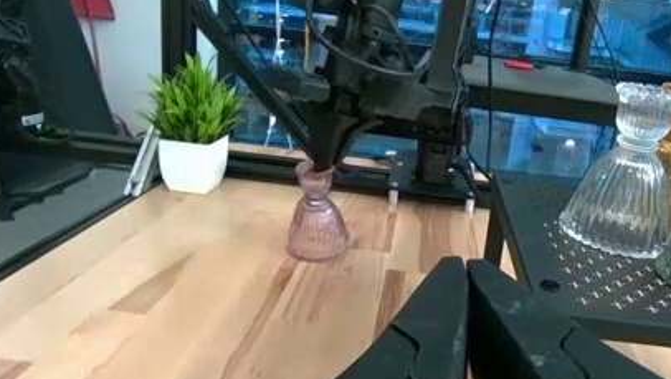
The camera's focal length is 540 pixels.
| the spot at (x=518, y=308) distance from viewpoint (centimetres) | 7.7 |
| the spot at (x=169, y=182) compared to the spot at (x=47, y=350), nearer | spot at (x=47, y=350) |
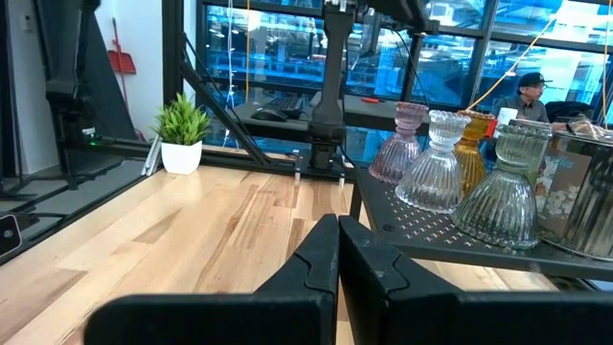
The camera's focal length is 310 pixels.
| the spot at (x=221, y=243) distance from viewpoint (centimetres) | 44.5 |
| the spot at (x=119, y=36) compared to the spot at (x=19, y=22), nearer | spot at (x=19, y=22) |
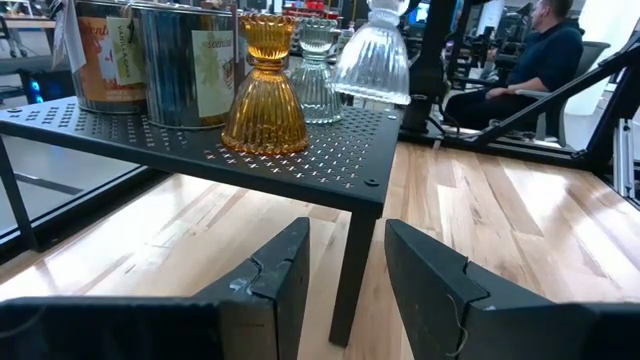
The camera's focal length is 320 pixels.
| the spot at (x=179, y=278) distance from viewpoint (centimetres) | 30.0 |
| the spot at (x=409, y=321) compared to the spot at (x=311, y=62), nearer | spot at (x=409, y=321) |
